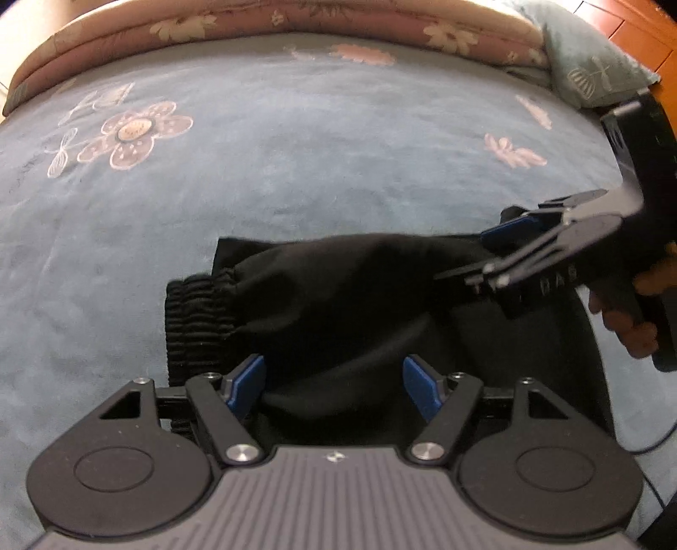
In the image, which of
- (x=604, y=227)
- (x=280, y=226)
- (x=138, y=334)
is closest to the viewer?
(x=604, y=227)

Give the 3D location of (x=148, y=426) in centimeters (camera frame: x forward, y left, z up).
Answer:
(6.4, 4.7, -3.6)

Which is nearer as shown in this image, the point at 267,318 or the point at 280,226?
the point at 267,318

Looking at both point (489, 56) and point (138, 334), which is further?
point (489, 56)

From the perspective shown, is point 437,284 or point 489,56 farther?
point 489,56

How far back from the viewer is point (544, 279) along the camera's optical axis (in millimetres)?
138

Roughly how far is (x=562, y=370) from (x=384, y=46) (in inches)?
30.38

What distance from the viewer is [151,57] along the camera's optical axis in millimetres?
516

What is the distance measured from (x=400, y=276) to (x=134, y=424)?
147 mm

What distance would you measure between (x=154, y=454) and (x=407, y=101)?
51.0 centimetres

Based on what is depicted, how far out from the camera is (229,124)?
339 millimetres

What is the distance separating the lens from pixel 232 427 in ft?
0.233

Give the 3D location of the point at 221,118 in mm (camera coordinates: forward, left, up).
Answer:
(346, 146, 214)

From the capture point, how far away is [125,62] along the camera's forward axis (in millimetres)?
512

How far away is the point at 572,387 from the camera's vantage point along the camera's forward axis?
184 millimetres

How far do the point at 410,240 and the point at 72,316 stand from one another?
26.6 cm

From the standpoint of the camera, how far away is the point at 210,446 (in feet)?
0.217

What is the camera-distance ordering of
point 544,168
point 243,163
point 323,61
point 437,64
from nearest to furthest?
point 243,163 < point 544,168 < point 323,61 < point 437,64

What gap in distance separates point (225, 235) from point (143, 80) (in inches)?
19.08

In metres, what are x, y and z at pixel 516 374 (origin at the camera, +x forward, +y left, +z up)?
(0.187, -0.125, -0.063)

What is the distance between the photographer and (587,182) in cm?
38.9

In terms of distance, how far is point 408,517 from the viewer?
44 mm

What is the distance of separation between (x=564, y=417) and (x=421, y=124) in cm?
41.3
